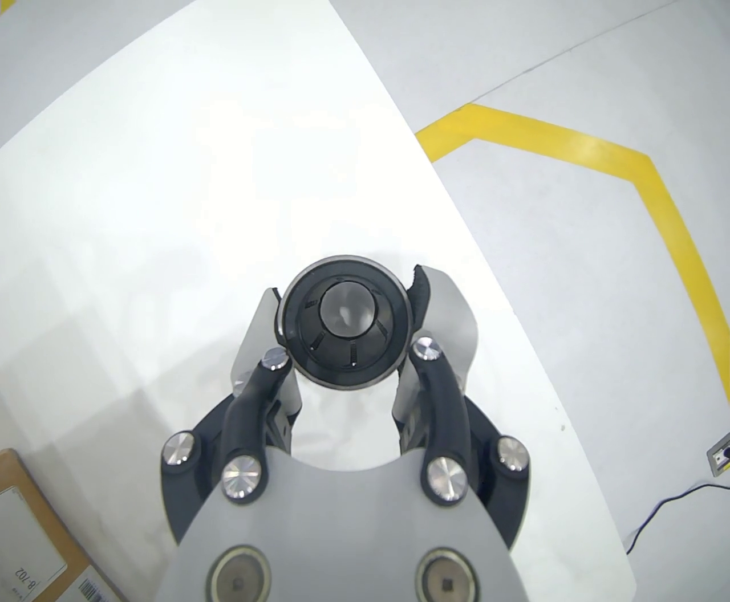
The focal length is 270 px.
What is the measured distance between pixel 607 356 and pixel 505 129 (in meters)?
0.749

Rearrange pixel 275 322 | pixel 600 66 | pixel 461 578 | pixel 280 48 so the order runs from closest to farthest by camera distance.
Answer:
pixel 461 578
pixel 275 322
pixel 280 48
pixel 600 66

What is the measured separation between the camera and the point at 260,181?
0.175 metres

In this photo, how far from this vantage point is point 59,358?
0.184 meters

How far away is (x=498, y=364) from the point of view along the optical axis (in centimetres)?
17.7

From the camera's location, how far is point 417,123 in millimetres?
777

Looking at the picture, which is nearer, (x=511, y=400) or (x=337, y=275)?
(x=337, y=275)

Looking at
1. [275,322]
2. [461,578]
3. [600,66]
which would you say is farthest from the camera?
[600,66]

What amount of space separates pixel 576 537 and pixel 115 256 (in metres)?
0.391

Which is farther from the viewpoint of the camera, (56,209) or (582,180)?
(582,180)

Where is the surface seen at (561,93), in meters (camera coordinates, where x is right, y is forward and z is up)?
(0.637, 0.755, 0.593)

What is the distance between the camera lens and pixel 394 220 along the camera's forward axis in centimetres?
17.4

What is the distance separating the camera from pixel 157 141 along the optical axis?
17.5cm

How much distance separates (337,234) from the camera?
17.5 centimetres

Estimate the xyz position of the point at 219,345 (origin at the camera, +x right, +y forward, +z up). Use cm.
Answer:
(-8.9, 18.1, -3.7)

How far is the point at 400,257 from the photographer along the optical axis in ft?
0.573

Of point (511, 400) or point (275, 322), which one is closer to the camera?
point (275, 322)

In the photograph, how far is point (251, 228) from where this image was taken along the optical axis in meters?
0.176

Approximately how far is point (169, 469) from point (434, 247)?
164 millimetres

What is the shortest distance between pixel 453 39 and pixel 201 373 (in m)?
1.079

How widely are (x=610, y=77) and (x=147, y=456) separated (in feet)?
4.454

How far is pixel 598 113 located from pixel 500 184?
1.310ft

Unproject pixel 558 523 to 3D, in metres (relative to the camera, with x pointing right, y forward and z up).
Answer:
(0.153, 0.179, -0.173)
